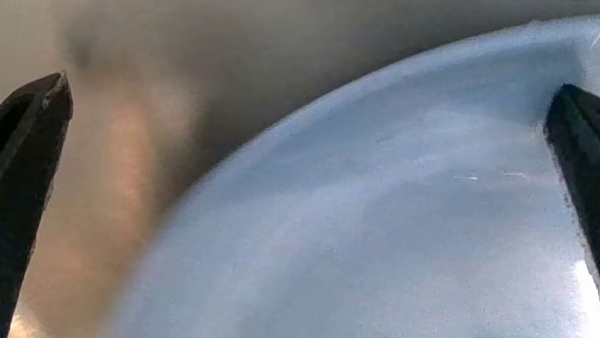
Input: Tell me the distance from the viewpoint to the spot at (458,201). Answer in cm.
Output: 14 cm
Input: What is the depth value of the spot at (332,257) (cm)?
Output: 15 cm
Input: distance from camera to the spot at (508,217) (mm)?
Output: 141 mm
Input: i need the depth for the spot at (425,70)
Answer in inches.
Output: 5 in
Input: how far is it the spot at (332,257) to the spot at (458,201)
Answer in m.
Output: 0.03 m
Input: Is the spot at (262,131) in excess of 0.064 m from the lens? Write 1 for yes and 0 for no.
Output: 1
